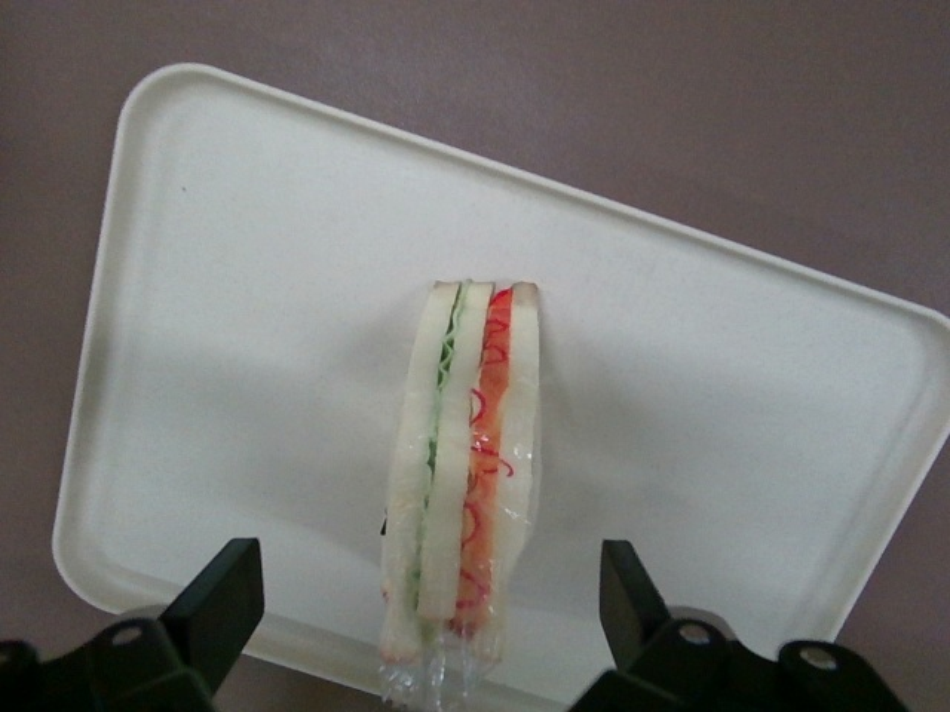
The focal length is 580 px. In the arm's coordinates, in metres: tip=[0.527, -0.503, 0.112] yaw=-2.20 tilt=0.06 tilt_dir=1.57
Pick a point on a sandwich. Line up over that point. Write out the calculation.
Sandwich: pixel (462, 476)
Where the gripper would land: (442, 521)
Offset right in the image ≈ 0.006 m
Offset up in the image ≈ 0.012 m
Image right, in the arm's axes = (cos(yaw), sin(yaw)) = (cos(-2.20), sin(-2.20)) = (-0.589, -0.808)
Image up, in the arm's axes = (-sin(yaw), cos(yaw)) = (0.808, -0.589)
Move = offset right × image right + offset up × image up = 0.006 × (-0.589, -0.808) + 0.012 × (0.808, -0.589) = (0.006, -0.012) m
Goal = tip + move = (0.527, -0.503) + (0.006, -0.012) = (0.533, -0.515) m
Distance to move = √(0.006² + (-0.012)²) = 0.013 m
Lined up before the move (within 0.02 m)? 0.013 < 0.02, so yes
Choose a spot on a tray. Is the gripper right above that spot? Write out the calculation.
Tray: pixel (221, 298)
Where the gripper would land: (442, 521)
Offset right in the image ≈ -0.110 m
Offset up in the image ≈ 0.062 m
Image right, in the arm's axes = (cos(yaw), sin(yaw)) = (cos(-2.20), sin(-2.20)) = (-0.589, -0.808)
Image up, in the arm's axes = (-sin(yaw), cos(yaw)) = (0.808, -0.589)
Move = offset right × image right + offset up × image up = -0.110 × (-0.589, -0.808) + 0.062 × (0.808, -0.589) = (0.115, 0.052) m
Goal = tip + move = (0.527, -0.503) + (0.115, 0.052) = (0.642, -0.451) m
Distance to move = √(0.115² + 0.052²) = 0.126 m
Lined up (within 0.02 m)? 0.126 ≥ 0.02, so no
